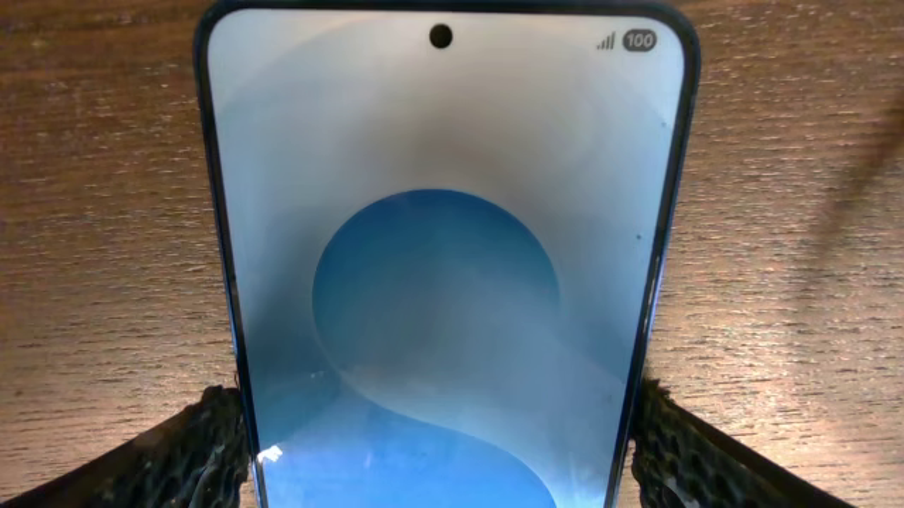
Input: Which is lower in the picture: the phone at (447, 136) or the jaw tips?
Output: the jaw tips
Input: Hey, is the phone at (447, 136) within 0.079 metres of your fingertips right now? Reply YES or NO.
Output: YES
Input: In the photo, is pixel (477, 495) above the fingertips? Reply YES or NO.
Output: NO
